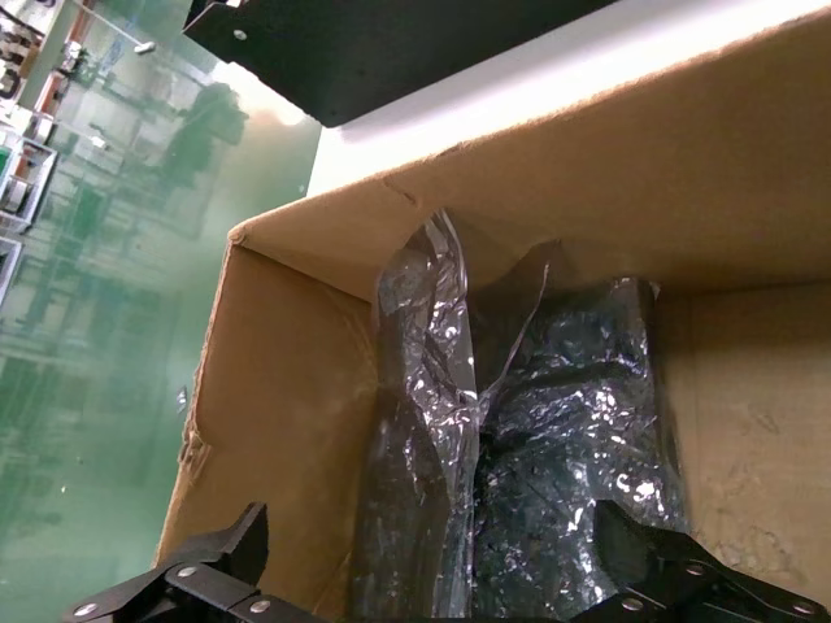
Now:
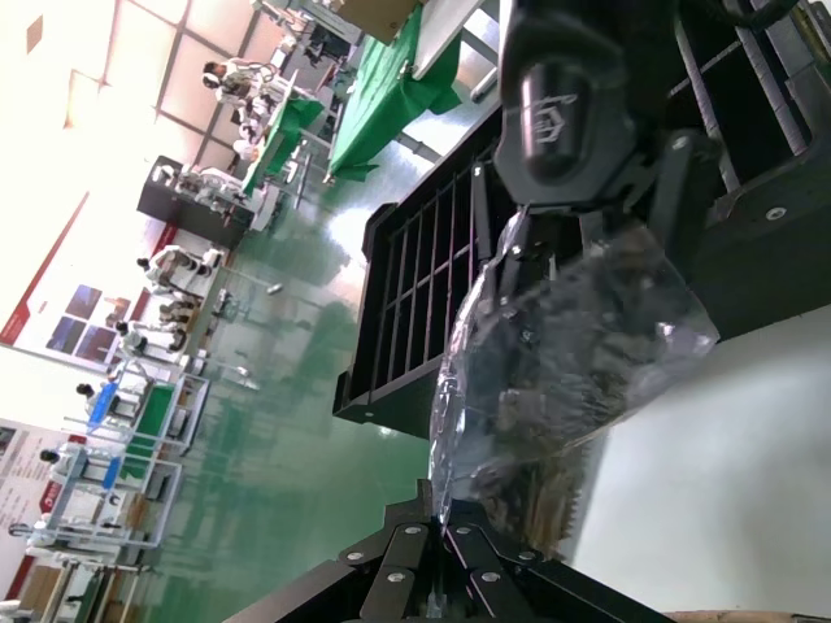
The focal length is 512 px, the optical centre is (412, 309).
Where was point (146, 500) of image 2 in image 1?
out of view
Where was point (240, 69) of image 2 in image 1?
out of view
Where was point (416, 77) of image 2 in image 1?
out of view
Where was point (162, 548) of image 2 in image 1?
[1, 330]
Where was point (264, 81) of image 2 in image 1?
out of view
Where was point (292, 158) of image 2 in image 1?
out of view
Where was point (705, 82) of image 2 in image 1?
out of view
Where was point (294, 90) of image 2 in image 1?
out of view
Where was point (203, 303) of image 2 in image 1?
[43, 42]
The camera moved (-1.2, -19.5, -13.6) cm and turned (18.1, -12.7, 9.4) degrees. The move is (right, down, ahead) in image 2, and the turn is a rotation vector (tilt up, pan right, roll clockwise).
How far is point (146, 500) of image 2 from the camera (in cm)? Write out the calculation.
In image 1: out of view, so can't triangulate
Estimated depth ≈ 612.4 cm
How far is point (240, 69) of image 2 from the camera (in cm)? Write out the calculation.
In image 1: out of view, so can't triangulate
Estimated depth ≈ 560.4 cm
